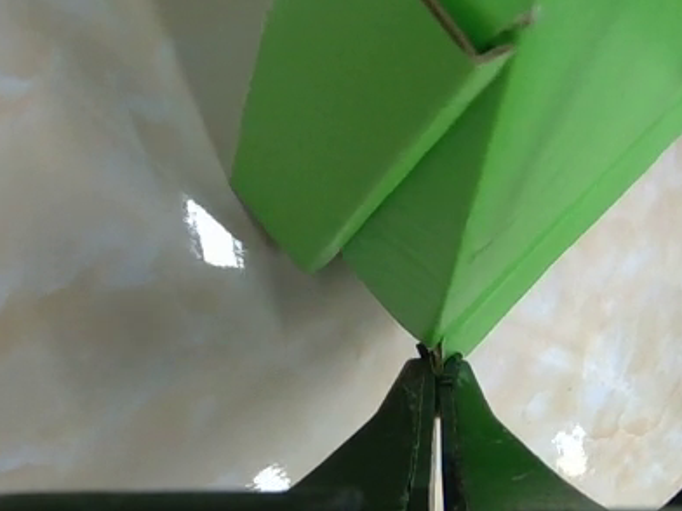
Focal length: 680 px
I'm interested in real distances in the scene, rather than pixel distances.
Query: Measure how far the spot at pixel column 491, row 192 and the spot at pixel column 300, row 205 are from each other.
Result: 1.6 inches
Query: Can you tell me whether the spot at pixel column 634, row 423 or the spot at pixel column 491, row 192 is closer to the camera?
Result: The spot at pixel column 491, row 192
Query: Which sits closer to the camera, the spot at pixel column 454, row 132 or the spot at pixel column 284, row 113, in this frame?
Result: The spot at pixel column 454, row 132
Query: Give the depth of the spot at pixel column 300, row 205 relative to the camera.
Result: 4.6 inches
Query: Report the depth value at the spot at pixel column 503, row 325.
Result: 7.6 inches
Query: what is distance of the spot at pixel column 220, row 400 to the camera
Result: 5.7 inches
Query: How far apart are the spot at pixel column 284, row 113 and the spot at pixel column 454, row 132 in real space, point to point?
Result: 1.3 inches
